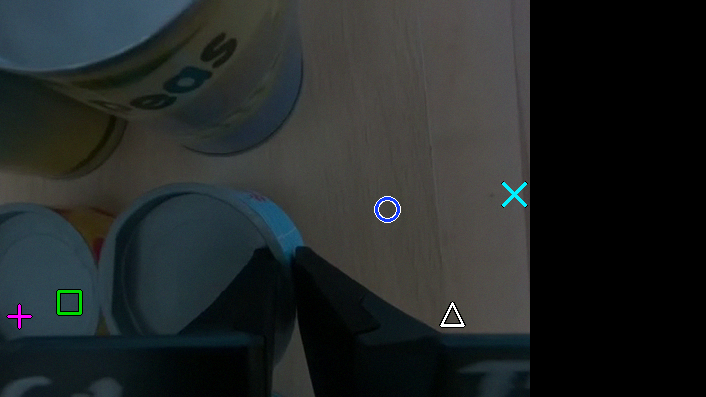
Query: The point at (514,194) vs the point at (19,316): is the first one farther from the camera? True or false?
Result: true
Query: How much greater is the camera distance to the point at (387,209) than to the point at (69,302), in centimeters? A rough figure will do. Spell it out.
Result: five centimetres
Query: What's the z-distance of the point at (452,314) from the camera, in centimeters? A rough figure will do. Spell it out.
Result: seventeen centimetres
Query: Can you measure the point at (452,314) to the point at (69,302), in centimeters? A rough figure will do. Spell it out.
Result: sixteen centimetres
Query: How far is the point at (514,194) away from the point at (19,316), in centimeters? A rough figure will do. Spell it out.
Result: twenty-one centimetres
